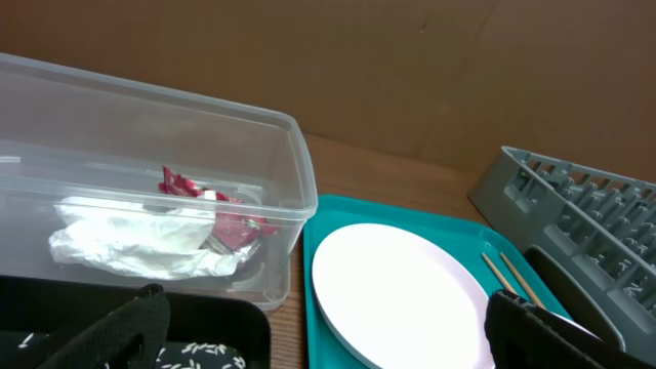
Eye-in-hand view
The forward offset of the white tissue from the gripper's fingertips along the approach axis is 13cm.
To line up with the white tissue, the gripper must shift left.
